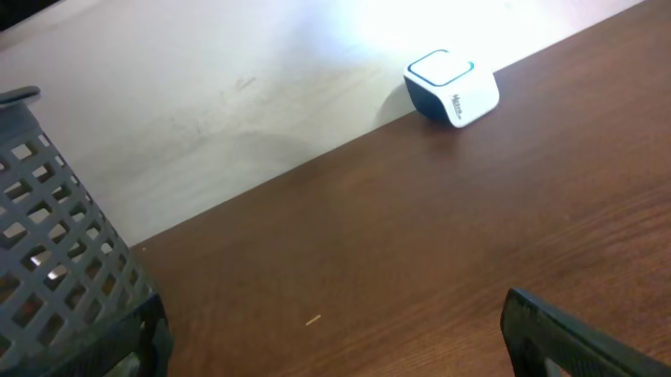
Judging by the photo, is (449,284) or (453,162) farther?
(453,162)

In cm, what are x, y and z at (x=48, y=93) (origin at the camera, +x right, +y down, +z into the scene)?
(-42.5, -14.1, 49.6)

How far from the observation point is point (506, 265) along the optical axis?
280 millimetres

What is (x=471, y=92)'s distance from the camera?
1.550 ft

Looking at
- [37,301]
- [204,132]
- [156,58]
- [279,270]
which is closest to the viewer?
[37,301]

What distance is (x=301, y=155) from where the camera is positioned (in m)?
0.606

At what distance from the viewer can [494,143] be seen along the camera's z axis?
0.428m

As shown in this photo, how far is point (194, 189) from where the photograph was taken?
0.598 m

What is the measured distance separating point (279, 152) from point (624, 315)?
0.497 metres

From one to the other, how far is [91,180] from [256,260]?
348 millimetres

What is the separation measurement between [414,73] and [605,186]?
0.303m

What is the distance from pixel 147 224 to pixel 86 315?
344 mm

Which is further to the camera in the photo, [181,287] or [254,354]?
[181,287]

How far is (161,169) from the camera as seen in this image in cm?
57.2

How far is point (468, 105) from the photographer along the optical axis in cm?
47.7

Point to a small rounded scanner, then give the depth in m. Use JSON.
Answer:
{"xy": [451, 86], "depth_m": 0.474}

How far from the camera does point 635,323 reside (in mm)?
210

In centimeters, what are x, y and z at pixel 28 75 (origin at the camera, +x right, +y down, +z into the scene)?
(-44.2, -16.2, 48.2)
